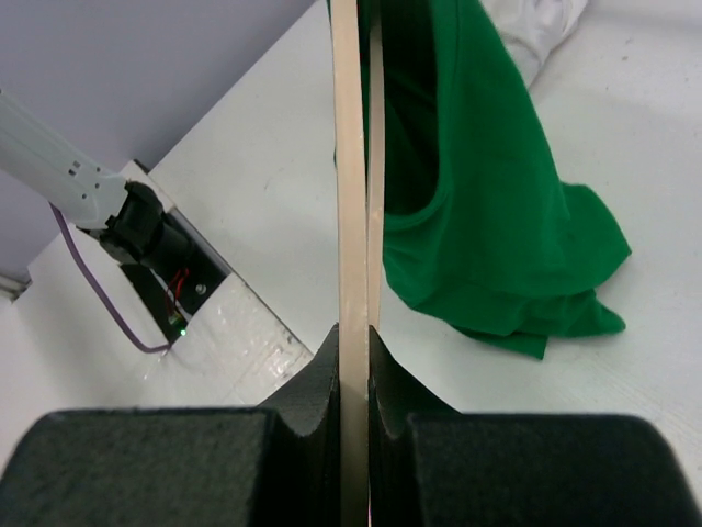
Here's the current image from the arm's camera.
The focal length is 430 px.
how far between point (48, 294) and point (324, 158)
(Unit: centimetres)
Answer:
about 52.1 centimetres
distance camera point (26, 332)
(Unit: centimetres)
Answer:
about 69.3 centimetres
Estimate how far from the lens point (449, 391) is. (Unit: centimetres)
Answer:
about 40.8 centimetres
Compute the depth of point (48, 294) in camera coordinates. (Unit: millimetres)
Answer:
about 715 millimetres
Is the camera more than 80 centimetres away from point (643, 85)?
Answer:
no
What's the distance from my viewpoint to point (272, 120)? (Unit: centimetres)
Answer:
about 70.0 centimetres
